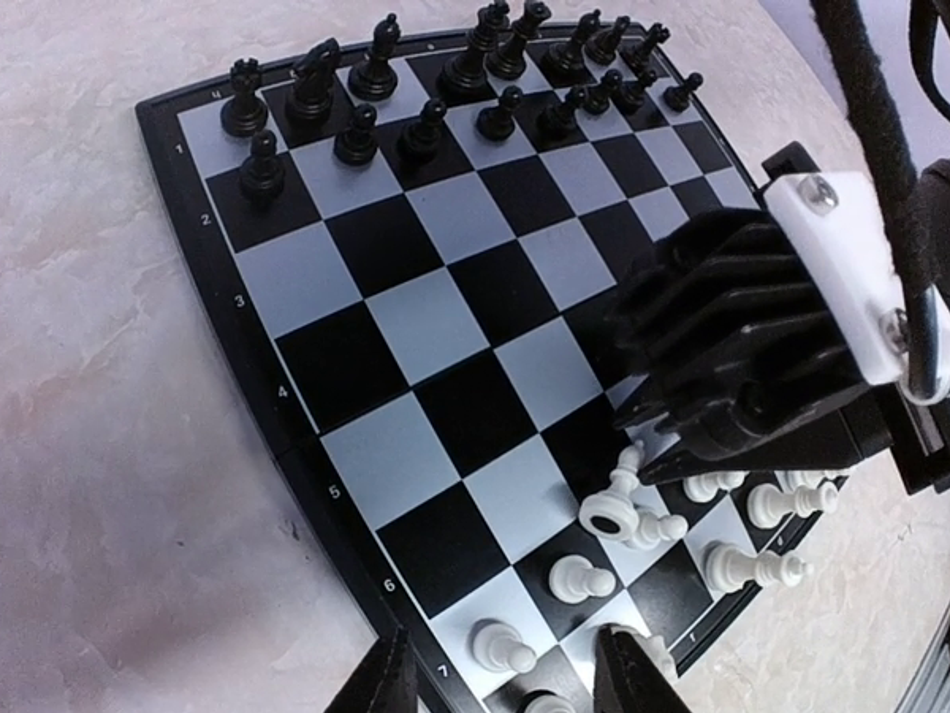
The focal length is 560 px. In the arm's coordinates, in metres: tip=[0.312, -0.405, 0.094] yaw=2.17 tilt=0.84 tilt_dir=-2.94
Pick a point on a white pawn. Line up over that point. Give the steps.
White pawn: pixel (575, 579)
Going straight down, the gripper lands at: (412, 619)
Gap right in the picture: about 0.050 m
Gap up in the picture: about 0.011 m
Picture right, in the arm's axes = (cos(yaw), sin(yaw)) = (cos(2.17), sin(2.17)) = (-0.564, 0.826)
Picture up, in the arm's axes = (-sin(yaw), cos(yaw)) = (-0.826, -0.564)
Move = gap right * picture right + gap up * picture up = 0.050 * (-0.564, 0.826) + 0.011 * (-0.826, -0.564) = (-0.037, 0.035) m
Goal = tip + move = (0.312, -0.405) + (-0.037, 0.035) = (0.275, -0.370) m
Distance to move = sqrt((-0.037)^2 + 0.035^2) = 0.051 m
Already lined up (within 0.02 m)? 0.051 >= 0.02, so no
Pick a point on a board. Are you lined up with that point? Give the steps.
Board: pixel (406, 316)
Going straight down, the gripper lands at: (412, 619)
Gap right in the picture: about -0.004 m
Gap up in the picture: about 0.094 m
Picture right, in the arm's axes = (cos(yaw), sin(yaw)) = (cos(2.17), sin(2.17)) = (-0.564, 0.826)
Picture up, in the arm's axes = (-sin(yaw), cos(yaw)) = (-0.826, -0.564)
Move = gap right * picture right + gap up * picture up = -0.004 * (-0.564, 0.826) + 0.094 * (-0.826, -0.564) = (-0.075, -0.056) m
Goal = tip + move = (0.312, -0.405) + (-0.075, -0.056) = (0.237, -0.461) m
Distance to move = sqrt((-0.075)^2 + (-0.056)^2) = 0.094 m
Lined up (within 0.02 m)? 0.094 >= 0.02, so no
